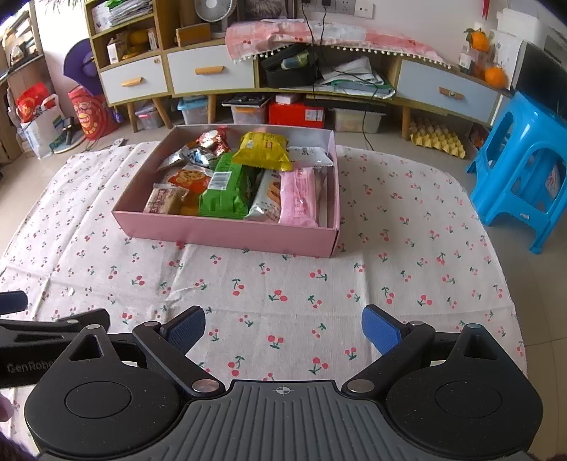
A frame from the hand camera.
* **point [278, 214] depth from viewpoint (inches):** 11
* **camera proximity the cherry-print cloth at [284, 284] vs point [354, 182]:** cherry-print cloth at [284, 284]
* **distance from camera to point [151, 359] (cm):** 7
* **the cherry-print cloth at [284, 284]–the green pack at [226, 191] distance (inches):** 4
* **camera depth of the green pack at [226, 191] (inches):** 10
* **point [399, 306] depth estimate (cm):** 24
